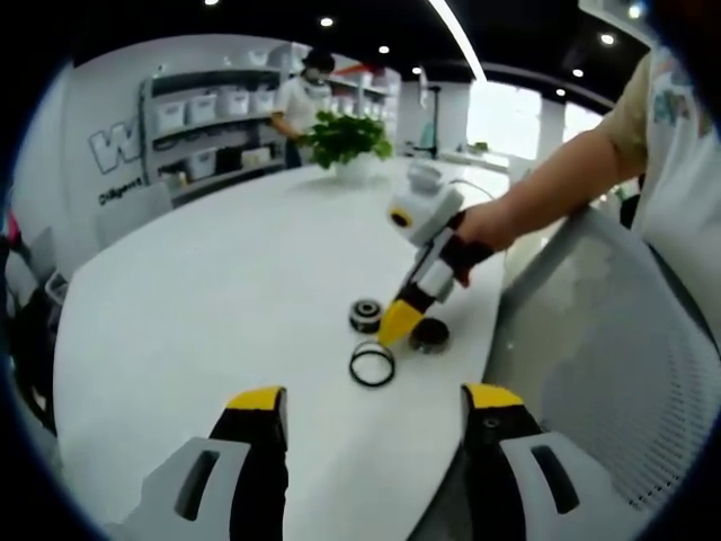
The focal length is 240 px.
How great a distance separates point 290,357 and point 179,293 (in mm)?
258

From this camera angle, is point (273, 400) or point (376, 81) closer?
point (273, 400)

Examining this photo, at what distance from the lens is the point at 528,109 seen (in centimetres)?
329.5

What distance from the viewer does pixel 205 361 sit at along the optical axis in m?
0.220

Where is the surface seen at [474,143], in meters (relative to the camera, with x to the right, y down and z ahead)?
(1.998, -2.504, 3.699)

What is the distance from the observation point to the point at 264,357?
9.30 inches

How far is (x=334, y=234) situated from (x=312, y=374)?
1.071 ft

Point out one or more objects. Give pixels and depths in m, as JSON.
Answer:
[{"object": "potted plant", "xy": [348, 136], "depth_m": 0.763}]

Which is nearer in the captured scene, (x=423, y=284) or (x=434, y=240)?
(x=423, y=284)

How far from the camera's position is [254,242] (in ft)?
1.530

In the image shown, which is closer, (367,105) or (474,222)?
(474,222)

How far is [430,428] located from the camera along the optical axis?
0.176 m

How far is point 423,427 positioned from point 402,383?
51 mm

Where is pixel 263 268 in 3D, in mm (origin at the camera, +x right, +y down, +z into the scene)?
(-181, -14, 383)

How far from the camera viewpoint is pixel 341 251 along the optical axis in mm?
432

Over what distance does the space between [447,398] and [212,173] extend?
2.521m

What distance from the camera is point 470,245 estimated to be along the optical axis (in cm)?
24.1

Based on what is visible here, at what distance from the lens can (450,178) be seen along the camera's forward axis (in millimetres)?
1066
